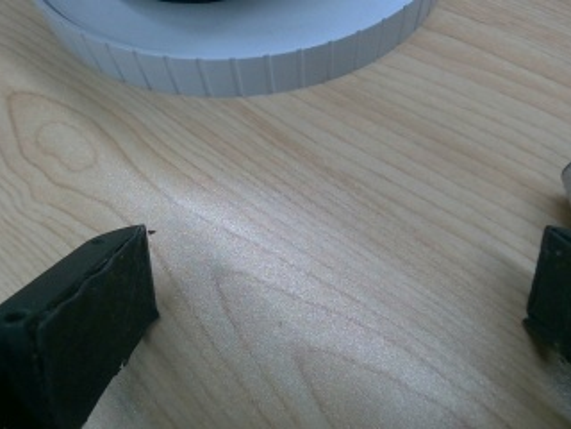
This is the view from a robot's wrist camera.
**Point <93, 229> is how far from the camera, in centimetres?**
11.0

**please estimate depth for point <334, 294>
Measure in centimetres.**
9.8

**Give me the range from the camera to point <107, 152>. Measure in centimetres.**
12.1

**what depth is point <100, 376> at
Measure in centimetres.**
6.4

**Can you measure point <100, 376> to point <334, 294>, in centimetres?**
5.4

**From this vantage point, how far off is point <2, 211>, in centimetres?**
11.4

